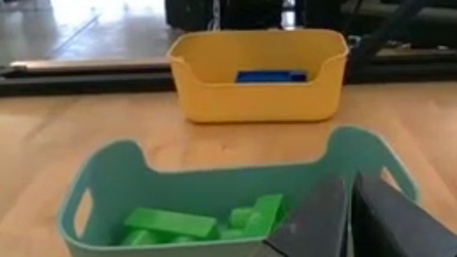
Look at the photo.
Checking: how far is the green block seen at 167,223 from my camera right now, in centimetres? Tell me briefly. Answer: The camera is separated from the green block seen at 167,223 by 35.4 centimetres.
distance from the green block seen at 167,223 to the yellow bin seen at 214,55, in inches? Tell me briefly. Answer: The green block seen at 167,223 and the yellow bin seen at 214,55 are 14.5 inches apart.
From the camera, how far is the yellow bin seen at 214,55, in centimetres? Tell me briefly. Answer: The yellow bin seen at 214,55 lies at roughly 69.4 centimetres from the camera.
